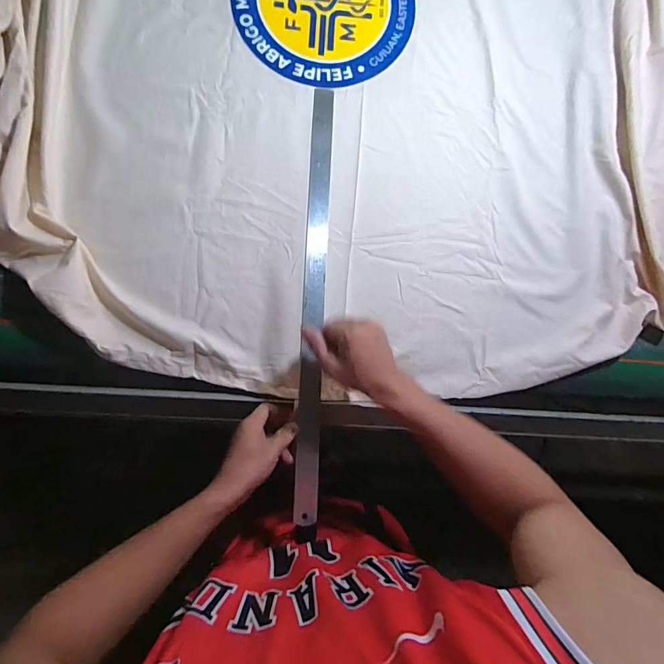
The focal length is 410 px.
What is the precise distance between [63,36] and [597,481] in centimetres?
146.8

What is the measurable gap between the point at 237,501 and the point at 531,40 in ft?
2.71

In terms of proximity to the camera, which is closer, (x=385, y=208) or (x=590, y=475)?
(x=385, y=208)

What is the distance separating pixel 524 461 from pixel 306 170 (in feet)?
1.58

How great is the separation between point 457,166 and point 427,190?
65 millimetres

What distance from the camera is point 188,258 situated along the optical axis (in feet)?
1.90

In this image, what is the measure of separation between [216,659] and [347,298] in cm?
43.2

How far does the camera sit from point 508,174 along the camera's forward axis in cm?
64.8

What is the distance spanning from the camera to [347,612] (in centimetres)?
31.4

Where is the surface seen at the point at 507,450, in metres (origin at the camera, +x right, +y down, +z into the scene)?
(0.193, 0.130, 0.469)

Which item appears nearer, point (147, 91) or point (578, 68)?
point (147, 91)

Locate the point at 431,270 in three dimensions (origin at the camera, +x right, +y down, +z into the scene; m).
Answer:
(0.150, -0.096, 0.626)

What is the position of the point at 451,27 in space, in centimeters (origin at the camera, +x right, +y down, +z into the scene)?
(19.5, -50.2, 65.1)

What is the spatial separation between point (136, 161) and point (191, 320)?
0.25 m

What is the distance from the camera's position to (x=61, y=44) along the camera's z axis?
1.839 ft

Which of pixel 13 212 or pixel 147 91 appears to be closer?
pixel 13 212

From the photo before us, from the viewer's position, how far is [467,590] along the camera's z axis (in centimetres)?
30.9

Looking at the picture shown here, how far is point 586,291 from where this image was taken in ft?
2.10

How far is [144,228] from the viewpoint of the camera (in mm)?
570

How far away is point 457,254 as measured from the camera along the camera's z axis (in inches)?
24.86

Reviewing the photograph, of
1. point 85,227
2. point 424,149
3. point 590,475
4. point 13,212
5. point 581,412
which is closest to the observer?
point 13,212

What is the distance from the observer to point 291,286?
590 millimetres

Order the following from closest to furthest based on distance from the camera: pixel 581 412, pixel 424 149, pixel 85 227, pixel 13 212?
1. pixel 13 212
2. pixel 85 227
3. pixel 424 149
4. pixel 581 412
